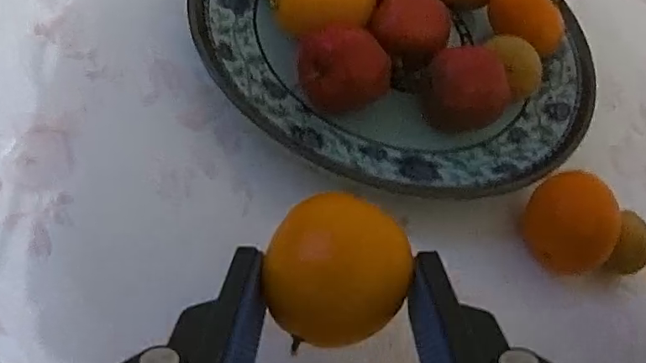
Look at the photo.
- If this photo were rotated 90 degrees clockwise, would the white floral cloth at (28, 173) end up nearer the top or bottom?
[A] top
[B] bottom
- [A] top
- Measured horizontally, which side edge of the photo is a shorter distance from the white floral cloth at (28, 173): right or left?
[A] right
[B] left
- [B] left
